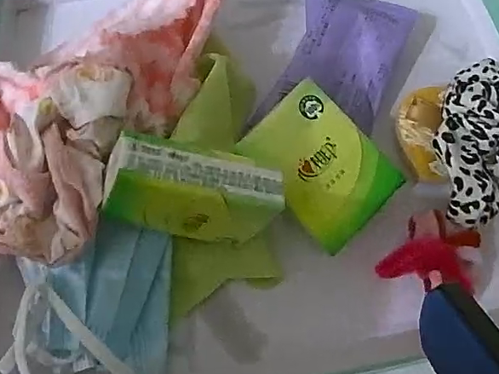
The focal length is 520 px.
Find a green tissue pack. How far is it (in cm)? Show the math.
Pixel: (176, 188)
Edge pixels: (106, 172), (281, 212)
Size in pixels = √((281 - 106)² + (212 - 172)²) = 180 px
Actual size ≈ 6.6 cm
Depth = focal length · actual size / size in pixels = 520 · 6.6 / 180 = 19.1 cm
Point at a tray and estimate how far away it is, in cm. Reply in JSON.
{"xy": [332, 323], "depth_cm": 21.6}
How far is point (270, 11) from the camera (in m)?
0.299
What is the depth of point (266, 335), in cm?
21.6
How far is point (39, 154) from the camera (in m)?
0.206
